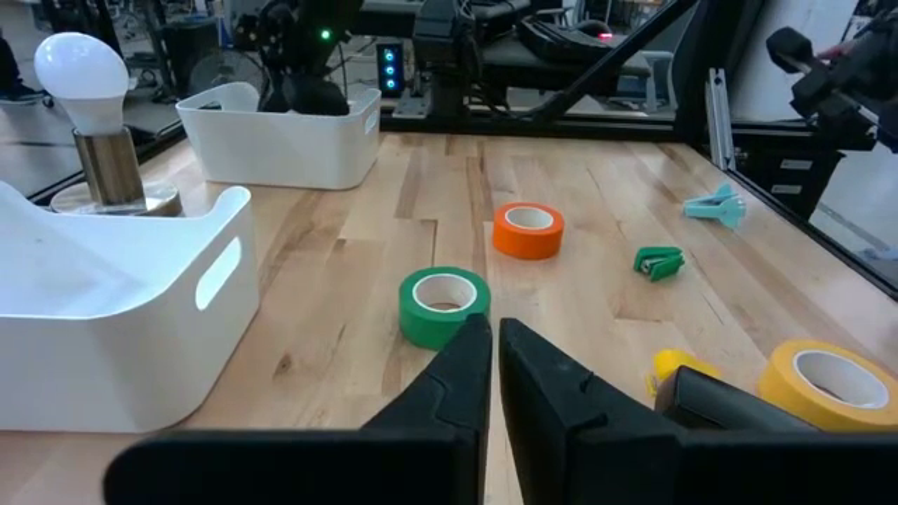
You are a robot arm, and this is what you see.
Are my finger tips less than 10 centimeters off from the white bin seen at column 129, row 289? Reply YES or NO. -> NO.
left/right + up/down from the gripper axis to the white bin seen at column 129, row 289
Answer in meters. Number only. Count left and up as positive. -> [+0.241, -0.076]
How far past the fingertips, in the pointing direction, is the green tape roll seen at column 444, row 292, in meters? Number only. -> 0.197
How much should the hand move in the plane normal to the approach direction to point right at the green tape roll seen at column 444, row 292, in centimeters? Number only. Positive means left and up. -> [+1.7, -7.8]
